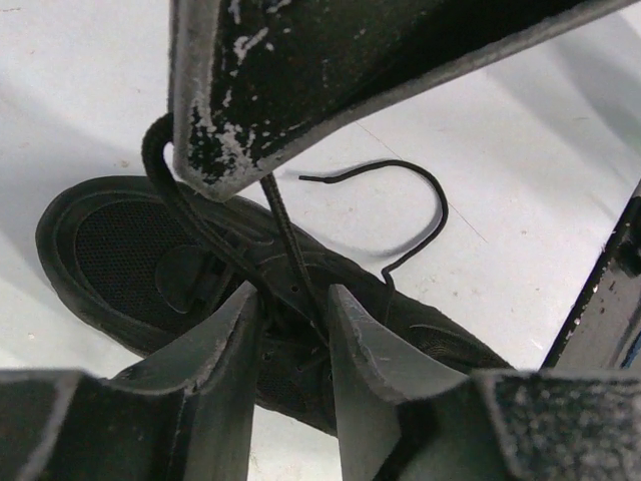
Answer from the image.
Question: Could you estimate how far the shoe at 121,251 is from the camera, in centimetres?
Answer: 18.5 cm

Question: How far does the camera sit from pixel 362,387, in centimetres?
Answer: 7.0 cm

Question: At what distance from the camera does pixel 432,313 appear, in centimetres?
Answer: 22.2 cm

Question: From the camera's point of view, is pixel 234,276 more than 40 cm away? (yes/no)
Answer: no

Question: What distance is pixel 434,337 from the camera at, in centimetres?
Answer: 20.5 cm

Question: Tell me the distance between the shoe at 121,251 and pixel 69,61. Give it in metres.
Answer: 0.138 m

